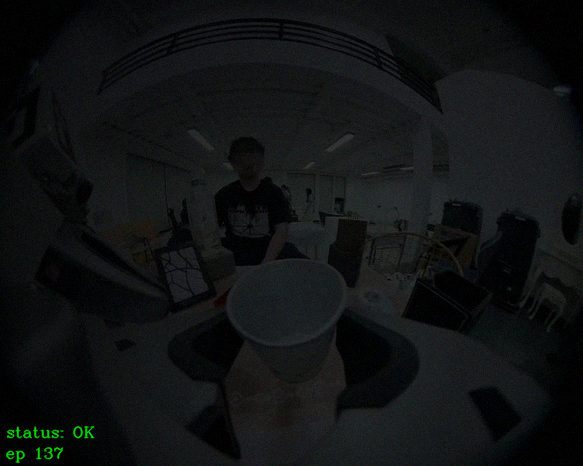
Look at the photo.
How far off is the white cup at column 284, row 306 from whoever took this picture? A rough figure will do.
118 millimeters
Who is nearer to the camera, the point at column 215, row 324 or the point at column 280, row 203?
The point at column 215, row 324
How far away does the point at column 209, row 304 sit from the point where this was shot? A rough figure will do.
254 millimeters
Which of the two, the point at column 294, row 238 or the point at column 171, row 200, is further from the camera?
The point at column 171, row 200
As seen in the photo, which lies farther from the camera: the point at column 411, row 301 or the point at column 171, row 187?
The point at column 171, row 187
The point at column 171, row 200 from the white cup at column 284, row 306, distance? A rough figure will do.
5331 millimeters
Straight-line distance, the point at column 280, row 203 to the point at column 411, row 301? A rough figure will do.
784 millimeters
